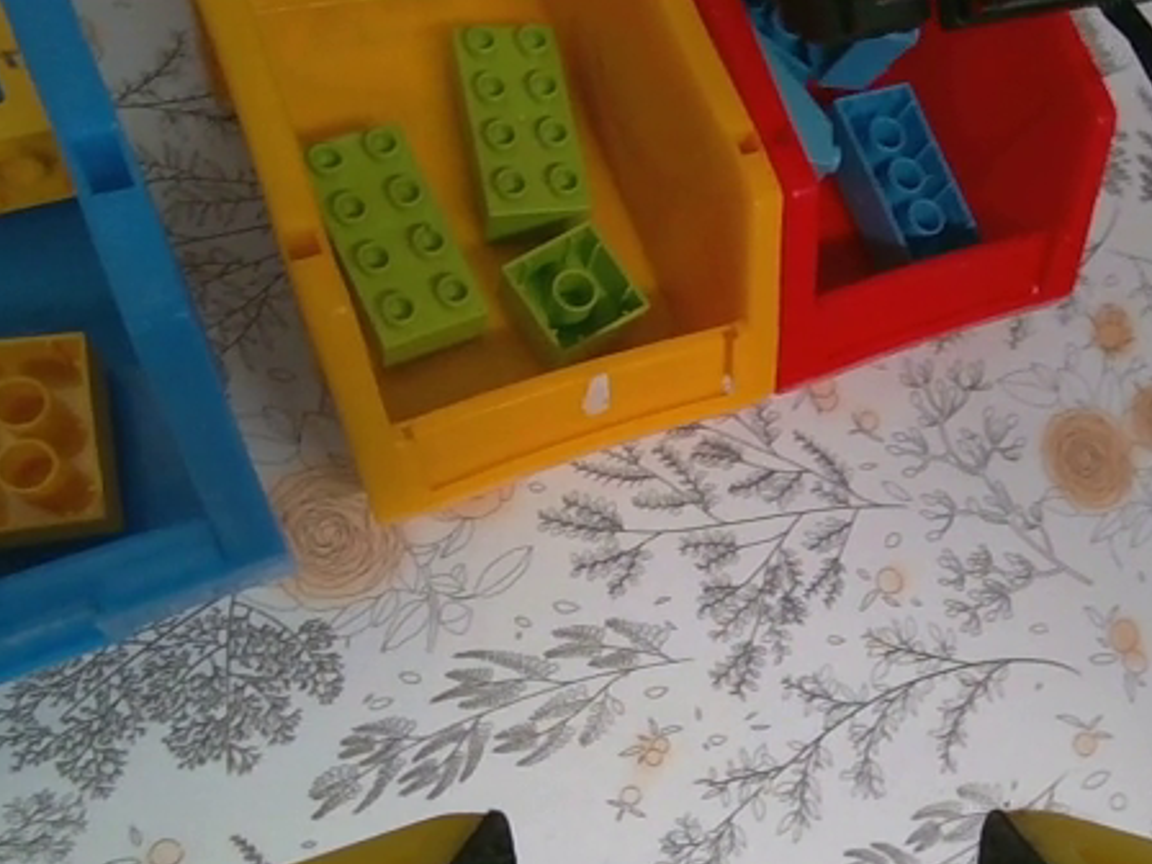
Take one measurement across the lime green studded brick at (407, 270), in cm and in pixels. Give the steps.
Physical span ~ 6.6 cm
Opposite edges: (351, 138), (441, 348)
Span in pixels = sqrt((441 - 351)**2 + (348 - 138)**2) = 228 px
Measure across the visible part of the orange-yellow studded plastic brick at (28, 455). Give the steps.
Physical span ~ 4.9 cm
Opposite edges: (17, 340), (37, 542)
Span in pixels = sqrt((37 - 17)**2 + (542 - 340)**2) = 203 px
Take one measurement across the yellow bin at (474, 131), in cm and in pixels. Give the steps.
Physical span ~ 11.9 cm
Opposite edges: (268, 208), (709, 44)
Span in pixels = sqrt((709 - 268)**2 + (208 - 44)**2) = 471 px
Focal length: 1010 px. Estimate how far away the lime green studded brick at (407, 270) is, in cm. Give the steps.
Distance = focal length * physical span / span in pixels = 1010 * 6.6 / 228 = 29.2 cm
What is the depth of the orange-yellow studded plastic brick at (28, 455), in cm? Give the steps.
Distance = focal length * physical span / span in pixels = 1010 * 4.9 / 203 = 24.4 cm
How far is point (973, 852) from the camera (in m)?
0.319
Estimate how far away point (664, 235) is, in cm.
30.3
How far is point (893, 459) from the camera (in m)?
0.343
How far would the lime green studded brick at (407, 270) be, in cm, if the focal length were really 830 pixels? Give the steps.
Distance = focal length * physical span / span in pixels = 830 * 6.6 / 228 = 24.0 cm
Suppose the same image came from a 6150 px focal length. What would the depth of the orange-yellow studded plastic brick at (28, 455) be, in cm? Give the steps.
Distance = focal length * physical span / span in pixels = 6150 * 4.9 / 203 = 148.4 cm
